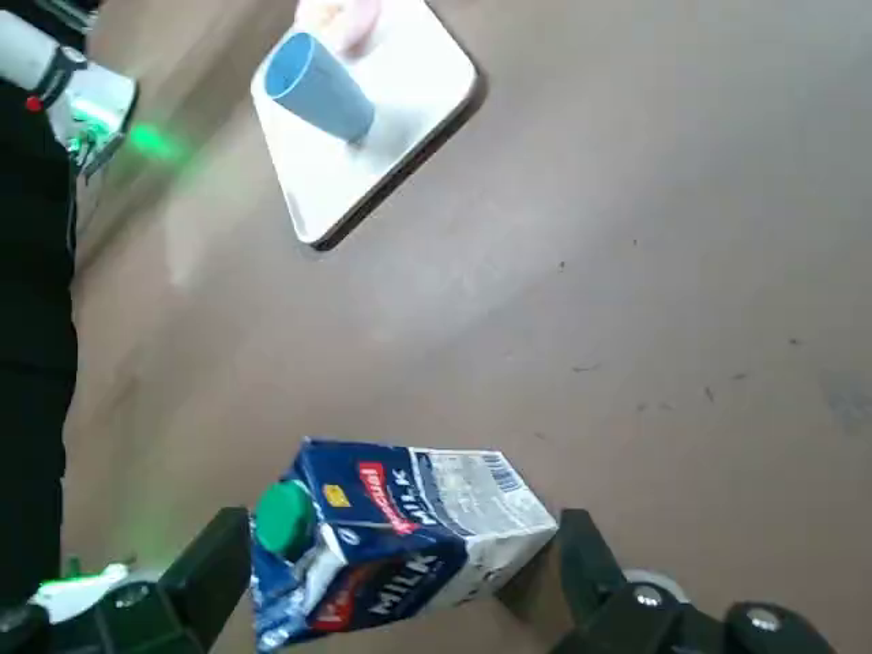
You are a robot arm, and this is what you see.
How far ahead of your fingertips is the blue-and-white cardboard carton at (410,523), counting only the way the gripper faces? ~9.7cm.
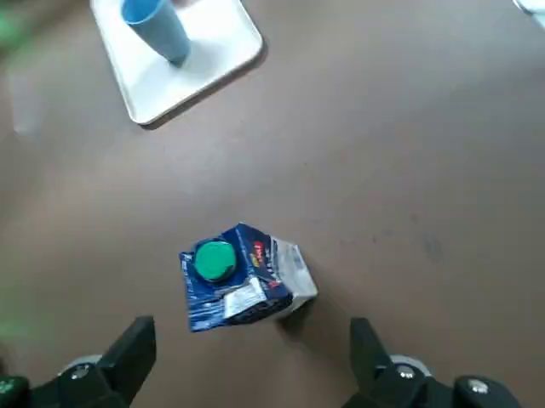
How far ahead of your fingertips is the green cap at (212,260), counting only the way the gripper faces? ~11.4cm.
